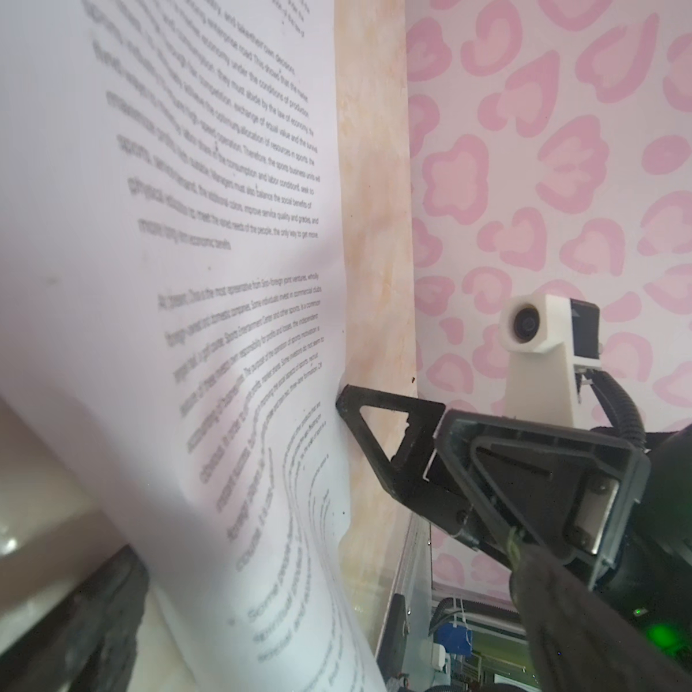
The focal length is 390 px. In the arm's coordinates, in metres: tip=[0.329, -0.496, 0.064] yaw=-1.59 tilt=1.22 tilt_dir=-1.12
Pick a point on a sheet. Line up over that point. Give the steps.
Sheet: pixel (185, 195)
Where the gripper would land: (165, 532)
Offset right in the image: about 0.000 m
Offset up in the image: about 0.089 m
Image right, in the arm's axes = (cos(yaw), sin(yaw)) = (cos(-1.59), sin(-1.59)) = (-0.019, -1.000)
Image up, in the arm's axes = (-sin(yaw), cos(yaw)) = (1.000, -0.019)
Move = offset right * image right + offset up * image up = 0.000 * (-0.019, -1.000) + 0.089 * (1.000, -0.019) = (0.089, -0.002) m
New position = tip + move = (0.329, -0.496) + (0.089, -0.002) = (0.418, -0.498) m
Distance to move = sqrt(0.089^2 + (-0.002)^2) = 0.089 m
Already lined up (within 0.02 m)? 0.089 >= 0.02, so no
